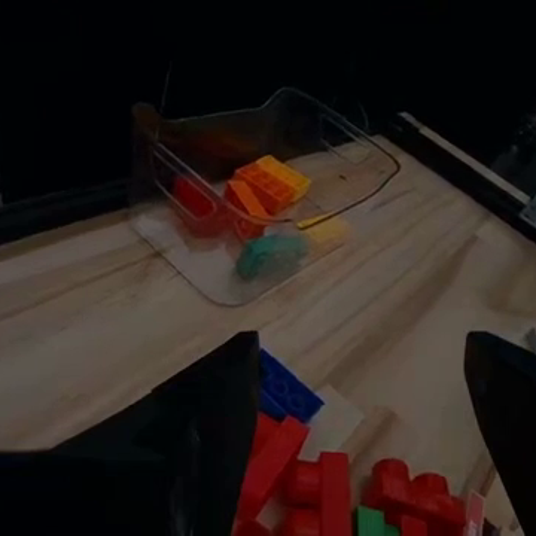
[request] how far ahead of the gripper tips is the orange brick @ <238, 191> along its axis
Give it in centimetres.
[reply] 41.2 cm.
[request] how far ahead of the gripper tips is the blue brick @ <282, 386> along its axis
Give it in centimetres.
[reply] 21.2 cm.
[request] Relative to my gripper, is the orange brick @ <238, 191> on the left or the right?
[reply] Left.
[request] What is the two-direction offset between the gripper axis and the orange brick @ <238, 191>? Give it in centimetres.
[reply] Left 10.1 cm, down 3.7 cm.
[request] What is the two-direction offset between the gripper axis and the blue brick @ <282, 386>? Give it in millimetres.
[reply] Left 42 mm, down 146 mm.
